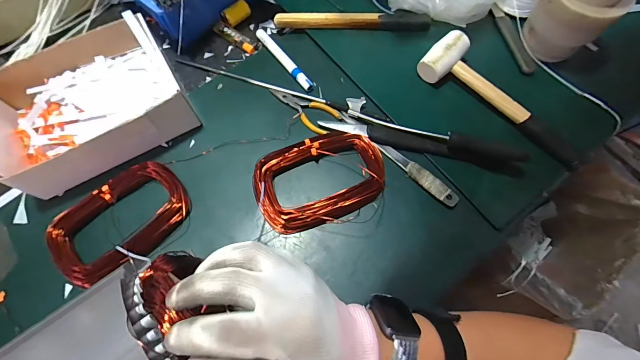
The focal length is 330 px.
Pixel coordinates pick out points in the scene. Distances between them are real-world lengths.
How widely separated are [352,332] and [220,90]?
1.411 feet

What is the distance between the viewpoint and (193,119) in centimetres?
48.8

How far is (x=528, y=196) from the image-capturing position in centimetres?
47.4

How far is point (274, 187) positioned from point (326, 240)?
107 mm

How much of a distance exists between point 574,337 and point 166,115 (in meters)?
0.516

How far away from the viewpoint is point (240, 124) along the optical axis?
0.516 meters

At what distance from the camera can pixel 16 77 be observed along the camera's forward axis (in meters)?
0.482

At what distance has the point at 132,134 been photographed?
44.2 cm

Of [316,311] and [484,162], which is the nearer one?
[316,311]

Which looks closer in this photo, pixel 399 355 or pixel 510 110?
pixel 399 355

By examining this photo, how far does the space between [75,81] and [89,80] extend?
19 mm

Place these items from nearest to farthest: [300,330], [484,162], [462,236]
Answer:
[300,330]
[462,236]
[484,162]

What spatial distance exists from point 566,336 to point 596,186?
782 millimetres

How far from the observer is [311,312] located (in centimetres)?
21.1

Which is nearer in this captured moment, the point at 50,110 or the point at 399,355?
the point at 399,355

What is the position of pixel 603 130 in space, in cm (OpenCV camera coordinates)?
(43.8, -7.7, 51.4)

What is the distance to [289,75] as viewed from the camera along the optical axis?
1.754 feet

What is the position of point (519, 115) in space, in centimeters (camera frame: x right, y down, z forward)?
(29.2, -9.4, 48.6)

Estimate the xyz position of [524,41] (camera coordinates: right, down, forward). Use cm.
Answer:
(34.4, -23.2, 55.7)

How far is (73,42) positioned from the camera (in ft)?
1.613

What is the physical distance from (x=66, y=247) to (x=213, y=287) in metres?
0.345

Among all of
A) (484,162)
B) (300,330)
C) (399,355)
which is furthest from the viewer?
(484,162)

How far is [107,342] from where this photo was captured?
0.698 ft
